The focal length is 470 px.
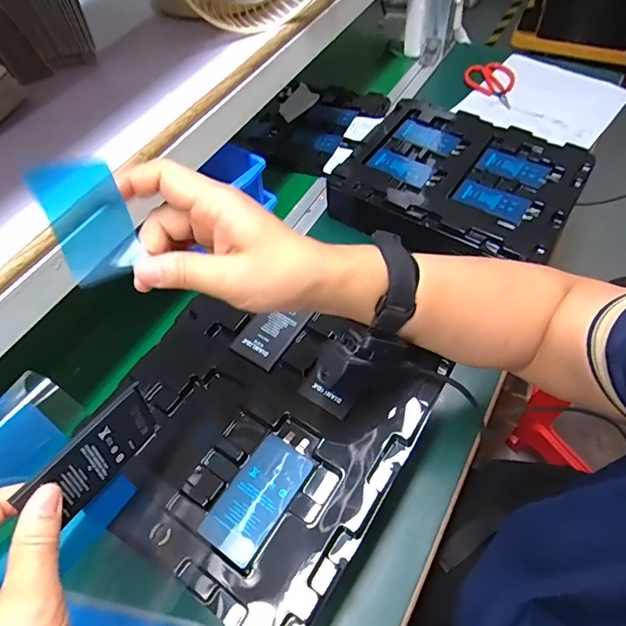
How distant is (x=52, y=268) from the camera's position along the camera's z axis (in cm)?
40.0

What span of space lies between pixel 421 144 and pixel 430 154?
0.060ft

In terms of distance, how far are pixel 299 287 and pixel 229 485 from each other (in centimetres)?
16.2

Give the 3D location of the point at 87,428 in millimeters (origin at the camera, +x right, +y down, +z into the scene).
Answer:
(-127, 65, 261)

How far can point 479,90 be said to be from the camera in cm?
79.4

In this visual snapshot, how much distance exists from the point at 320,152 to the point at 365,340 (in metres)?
0.503

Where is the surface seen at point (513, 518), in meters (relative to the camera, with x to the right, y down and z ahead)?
(0.154, 0.158, 0.358)

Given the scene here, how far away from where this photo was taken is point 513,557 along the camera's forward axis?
1.063 ft

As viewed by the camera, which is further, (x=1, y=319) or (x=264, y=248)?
(x=1, y=319)

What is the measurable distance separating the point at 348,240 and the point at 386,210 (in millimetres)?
96

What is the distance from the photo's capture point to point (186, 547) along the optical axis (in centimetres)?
30.9

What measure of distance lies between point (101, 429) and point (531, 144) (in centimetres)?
61.7

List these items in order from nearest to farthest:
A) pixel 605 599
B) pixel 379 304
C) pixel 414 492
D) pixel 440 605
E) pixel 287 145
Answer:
pixel 605 599 < pixel 379 304 < pixel 414 492 < pixel 440 605 < pixel 287 145

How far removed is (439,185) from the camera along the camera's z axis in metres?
0.583

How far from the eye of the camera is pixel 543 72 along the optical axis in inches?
32.60

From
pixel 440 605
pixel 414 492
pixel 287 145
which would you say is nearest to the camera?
pixel 414 492

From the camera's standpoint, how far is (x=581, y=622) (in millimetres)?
239

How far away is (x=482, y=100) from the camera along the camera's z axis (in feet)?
2.581

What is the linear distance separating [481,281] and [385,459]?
14.6 cm

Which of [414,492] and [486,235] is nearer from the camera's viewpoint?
[414,492]

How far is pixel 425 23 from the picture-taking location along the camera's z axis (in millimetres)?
814

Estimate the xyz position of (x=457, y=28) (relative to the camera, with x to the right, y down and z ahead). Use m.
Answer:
(0.261, -0.513, 0.840)

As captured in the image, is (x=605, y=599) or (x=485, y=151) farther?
(x=485, y=151)
